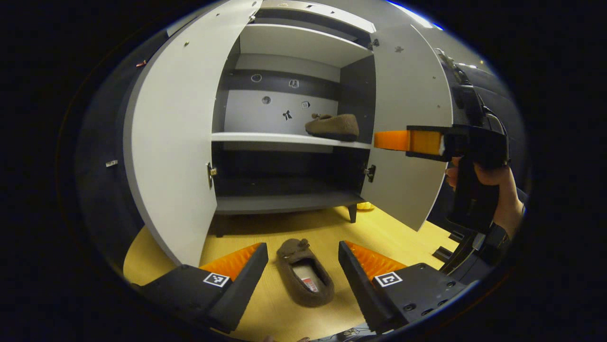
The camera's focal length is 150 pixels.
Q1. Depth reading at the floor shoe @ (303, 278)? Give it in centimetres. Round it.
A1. 27 centimeters

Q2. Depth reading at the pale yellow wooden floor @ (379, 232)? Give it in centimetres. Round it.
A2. 47 centimeters

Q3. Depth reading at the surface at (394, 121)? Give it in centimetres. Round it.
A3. 35 centimeters

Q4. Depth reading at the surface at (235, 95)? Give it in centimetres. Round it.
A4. 50 centimeters

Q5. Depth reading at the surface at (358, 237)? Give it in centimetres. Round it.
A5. 45 centimeters

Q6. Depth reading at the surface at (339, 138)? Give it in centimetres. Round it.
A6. 40 centimeters

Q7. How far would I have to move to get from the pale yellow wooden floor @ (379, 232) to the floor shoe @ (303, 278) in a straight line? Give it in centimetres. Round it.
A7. 35 centimeters

